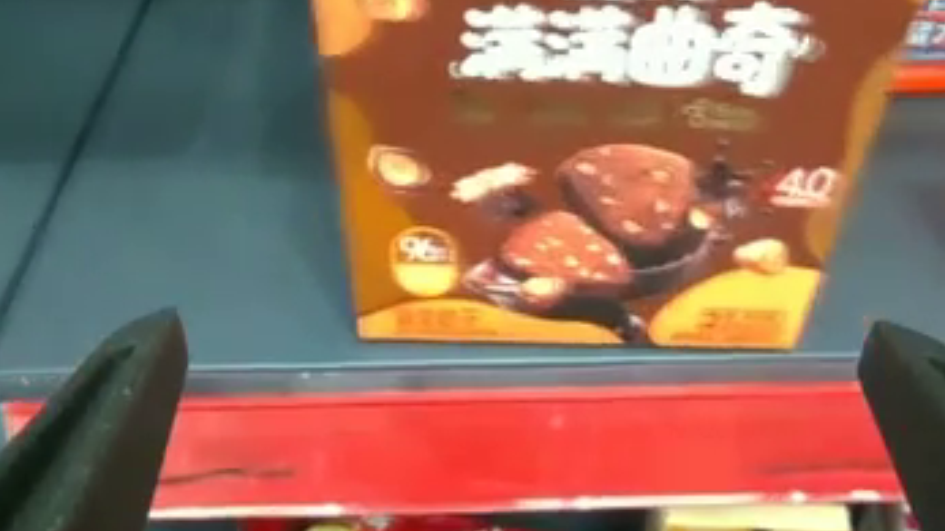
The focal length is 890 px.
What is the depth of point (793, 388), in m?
0.274
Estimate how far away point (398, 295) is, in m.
0.265
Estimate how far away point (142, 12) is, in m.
0.440
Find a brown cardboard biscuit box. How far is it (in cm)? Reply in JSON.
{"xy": [608, 44], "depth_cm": 20.4}
